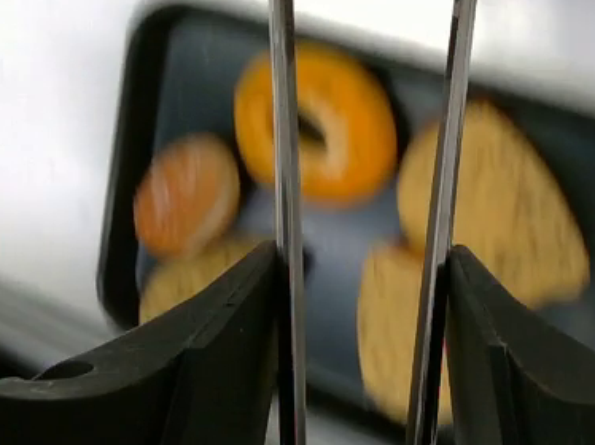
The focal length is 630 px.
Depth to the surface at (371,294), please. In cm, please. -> ~35.5 cm
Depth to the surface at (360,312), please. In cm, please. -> ~36.3 cm
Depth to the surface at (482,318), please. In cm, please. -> ~9.4 cm
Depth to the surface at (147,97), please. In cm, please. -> ~41.9 cm
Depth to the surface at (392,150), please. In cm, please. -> ~33.7 cm
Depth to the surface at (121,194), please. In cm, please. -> ~43.7 cm
